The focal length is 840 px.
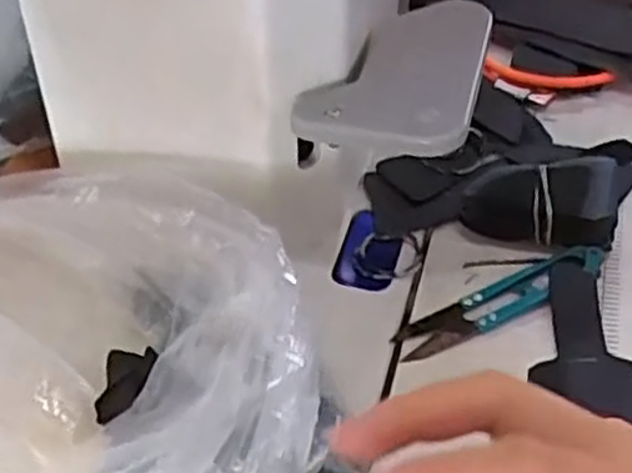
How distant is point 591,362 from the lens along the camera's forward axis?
0.342 m

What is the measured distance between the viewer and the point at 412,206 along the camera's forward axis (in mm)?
425

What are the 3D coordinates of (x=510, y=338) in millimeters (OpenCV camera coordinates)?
(84, 44, 358)

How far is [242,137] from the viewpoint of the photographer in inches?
14.11

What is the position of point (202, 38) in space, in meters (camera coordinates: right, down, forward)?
(-0.044, -0.077, 0.330)

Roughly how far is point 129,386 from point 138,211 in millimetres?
72

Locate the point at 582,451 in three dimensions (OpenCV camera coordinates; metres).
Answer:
(0.070, 0.057, 0.219)

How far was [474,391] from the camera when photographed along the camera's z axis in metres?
0.236

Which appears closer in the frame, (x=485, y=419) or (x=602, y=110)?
(x=485, y=419)

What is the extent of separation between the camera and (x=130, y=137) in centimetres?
37.5

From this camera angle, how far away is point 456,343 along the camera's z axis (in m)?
0.361

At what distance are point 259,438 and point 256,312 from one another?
0.166 feet

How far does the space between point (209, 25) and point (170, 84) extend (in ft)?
0.114

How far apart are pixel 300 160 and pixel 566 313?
0.135m

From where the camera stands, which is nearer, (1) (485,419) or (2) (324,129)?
(1) (485,419)

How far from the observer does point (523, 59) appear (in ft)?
1.677

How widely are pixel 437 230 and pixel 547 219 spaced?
0.061 m

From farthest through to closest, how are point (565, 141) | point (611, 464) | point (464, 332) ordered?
point (565, 141) > point (464, 332) > point (611, 464)

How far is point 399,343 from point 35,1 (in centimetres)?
20.4

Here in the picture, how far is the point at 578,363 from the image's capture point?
13.50 inches

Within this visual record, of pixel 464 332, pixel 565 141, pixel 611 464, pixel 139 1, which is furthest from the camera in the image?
pixel 565 141

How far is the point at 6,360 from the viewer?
0.307 metres

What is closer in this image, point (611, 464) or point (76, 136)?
point (611, 464)
